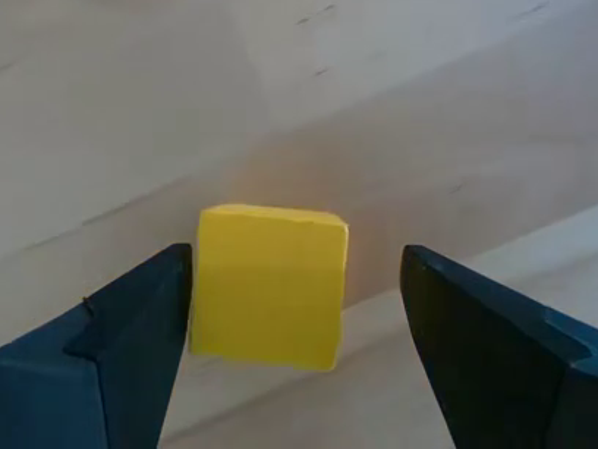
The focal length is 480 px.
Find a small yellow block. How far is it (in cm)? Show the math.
Location: (268, 283)
Opposite edges: (193, 280), (345, 293)
Apparent size = √((345 − 193)² + (293 − 280)²) = 153 px
Real size ≈ 3.3 cm
Distance = focal length × real size ÷ apparent size = 480 × 3.3 ÷ 153 = 10.4 cm
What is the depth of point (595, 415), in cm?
5.1
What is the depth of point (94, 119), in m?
0.133
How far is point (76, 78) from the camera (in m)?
0.134
